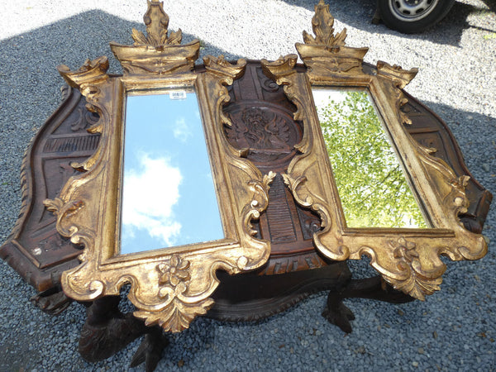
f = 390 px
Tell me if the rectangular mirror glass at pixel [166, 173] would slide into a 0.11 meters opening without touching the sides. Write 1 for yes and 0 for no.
0

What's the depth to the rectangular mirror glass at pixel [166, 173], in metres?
The distance between the lens and the rectangular mirror glass at pixel [166, 173] is 1.112 meters.

